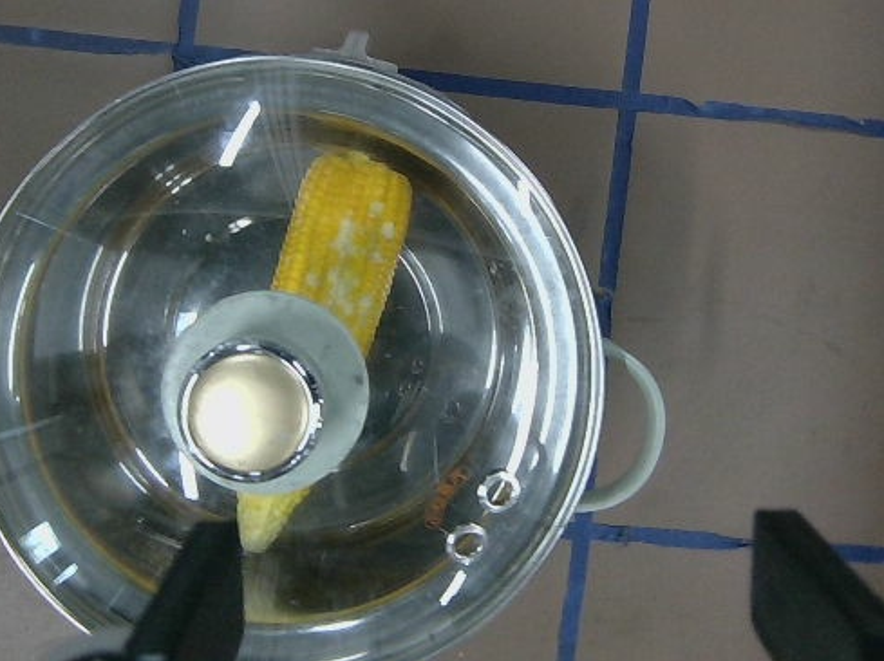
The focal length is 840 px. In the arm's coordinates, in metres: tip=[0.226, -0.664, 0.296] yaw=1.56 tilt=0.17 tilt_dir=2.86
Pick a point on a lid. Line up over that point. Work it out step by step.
Lid: at (85, 392)
Where the gripper would land: (432, 370)
Offset right in the picture: about -0.153 m
Offset up in the picture: about 0.000 m
Picture right, in the arm's axes = (cos(yaw), sin(yaw)) = (cos(1.56), sin(1.56)) = (0.011, 1.000)
Picture up, in the arm's axes = (-sin(yaw), cos(yaw)) = (-1.000, 0.011)
Move = offset right * picture right + offset up * picture up = -0.153 * (0.011, 1.000) + 0.000 * (-1.000, 0.011) = (-0.002, -0.153) m
Target = tip + move = (0.226, -0.664) + (-0.002, -0.153) = (0.224, -0.817) m
Distance to move = sqrt((-0.002)^2 + (-0.153)^2) = 0.153 m
Lined up already (within 0.02 m)? 0.153 >= 0.02, so no
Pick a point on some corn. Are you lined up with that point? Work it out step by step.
Corn: at (349, 215)
Where the gripper would land: (432, 370)
Offset right in the picture: about -0.037 m
Offset up in the picture: about 0.075 m
Picture right, in the arm's axes = (cos(yaw), sin(yaw)) = (cos(1.56), sin(1.56)) = (0.011, 1.000)
Picture up, in the arm's axes = (-sin(yaw), cos(yaw)) = (-1.000, 0.011)
Move = offset right * picture right + offset up * picture up = -0.037 * (0.011, 1.000) + 0.075 * (-1.000, 0.011) = (-0.075, -0.036) m
Target = tip + move = (0.226, -0.664) + (-0.075, -0.036) = (0.151, -0.700) m
Distance to move = sqrt((-0.075)^2 + (-0.036)^2) = 0.083 m
Lined up (within 0.02 m)? 0.083 >= 0.02, so no
